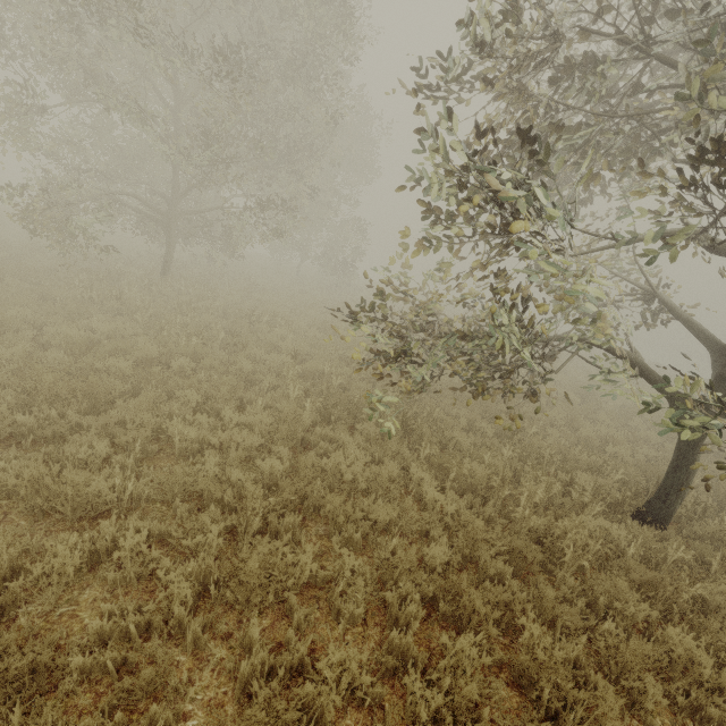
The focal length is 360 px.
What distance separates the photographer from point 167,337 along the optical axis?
8.95 metres

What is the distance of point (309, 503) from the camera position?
524 cm

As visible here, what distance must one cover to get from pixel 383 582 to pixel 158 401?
4692 millimetres

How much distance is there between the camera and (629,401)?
15.5 meters

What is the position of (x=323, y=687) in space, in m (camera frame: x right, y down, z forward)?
(-0.32, 2.62, 2.92)

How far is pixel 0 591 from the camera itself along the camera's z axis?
10.9 ft

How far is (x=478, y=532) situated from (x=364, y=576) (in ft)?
6.13

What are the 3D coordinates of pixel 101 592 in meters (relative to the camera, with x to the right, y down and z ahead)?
(-2.60, 2.28, 3.61)

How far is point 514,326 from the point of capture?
16.0 feet

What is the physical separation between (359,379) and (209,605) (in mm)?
6300

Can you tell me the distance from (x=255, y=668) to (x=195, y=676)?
1.79ft

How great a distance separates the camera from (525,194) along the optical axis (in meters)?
2.66

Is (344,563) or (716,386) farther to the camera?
(716,386)

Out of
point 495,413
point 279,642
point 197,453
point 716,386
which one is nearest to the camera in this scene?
point 279,642

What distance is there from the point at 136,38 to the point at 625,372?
38.7 feet

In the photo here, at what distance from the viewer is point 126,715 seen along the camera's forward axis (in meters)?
2.82

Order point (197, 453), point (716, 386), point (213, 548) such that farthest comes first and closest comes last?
point (716, 386)
point (197, 453)
point (213, 548)

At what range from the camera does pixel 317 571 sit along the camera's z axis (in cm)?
420

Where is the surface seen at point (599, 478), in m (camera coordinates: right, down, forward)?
(5.00, 2.43, 7.67)

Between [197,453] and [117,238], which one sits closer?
[197,453]

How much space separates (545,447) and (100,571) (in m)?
8.37

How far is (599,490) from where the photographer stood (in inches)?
278

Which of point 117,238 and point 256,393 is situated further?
point 117,238
